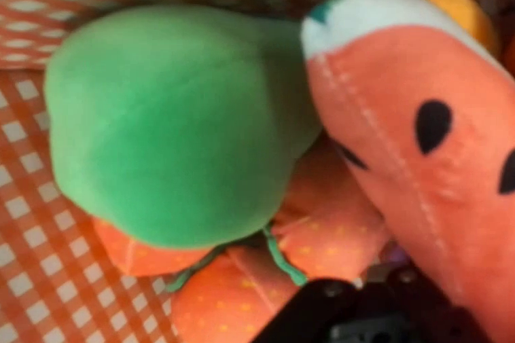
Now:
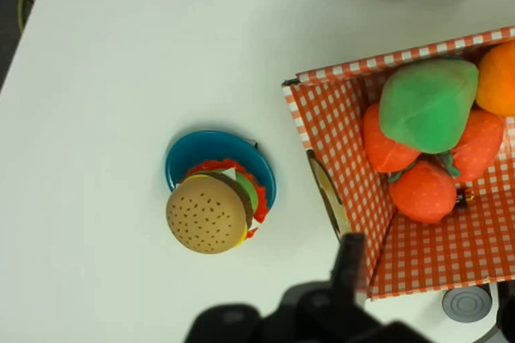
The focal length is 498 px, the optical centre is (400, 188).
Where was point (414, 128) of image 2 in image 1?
[98, 184]
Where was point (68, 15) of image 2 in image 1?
out of view
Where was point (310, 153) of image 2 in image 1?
out of view
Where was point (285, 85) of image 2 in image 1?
out of view
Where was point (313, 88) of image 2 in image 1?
out of view
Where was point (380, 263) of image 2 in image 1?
out of view
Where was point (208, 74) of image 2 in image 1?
out of view
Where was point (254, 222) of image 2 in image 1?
out of view
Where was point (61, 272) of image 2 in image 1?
out of view
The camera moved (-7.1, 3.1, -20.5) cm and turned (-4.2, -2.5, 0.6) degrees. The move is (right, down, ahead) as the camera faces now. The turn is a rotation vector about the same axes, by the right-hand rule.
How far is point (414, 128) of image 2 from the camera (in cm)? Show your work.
Same point in image 1: (98, 184)
Lens distortion: small
Without the rotation = (98, 184) rotated by (4.2, 2.5, -0.6) degrees = (126, 151)
Disparity in x = 126 - 414 = -288 px
Pixels from centre = 126 - 400 = -274 px
Depth = (focal length × move right - pixels from centre × move ahead) / disparity = (498 × (-7.1) - (-274) × (-20.5)) / (-288) = (-3535.8 - 5617) / (-288) = -9152.8 / (-288) = 31.8 cm
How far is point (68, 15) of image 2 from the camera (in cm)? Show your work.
Same point in image 1: out of view, so can't triangulate
Depth ≈ 39.1 cm
